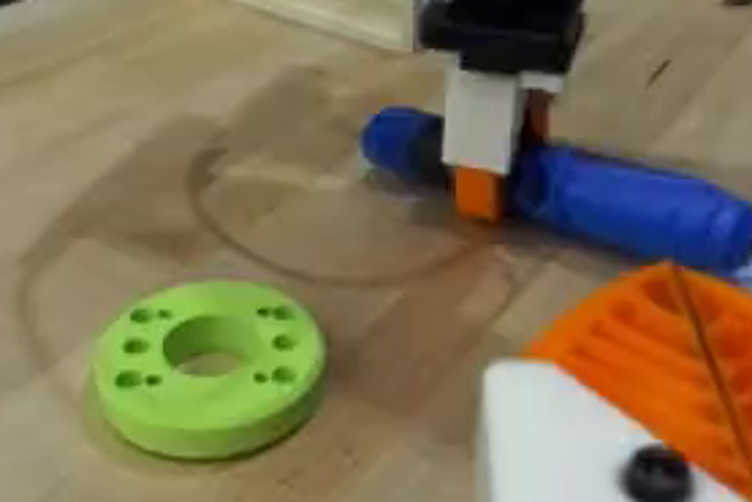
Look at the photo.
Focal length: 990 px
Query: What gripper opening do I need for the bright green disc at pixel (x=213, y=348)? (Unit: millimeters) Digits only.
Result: 85
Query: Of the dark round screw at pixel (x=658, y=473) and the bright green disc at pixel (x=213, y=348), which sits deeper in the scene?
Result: bright green disc
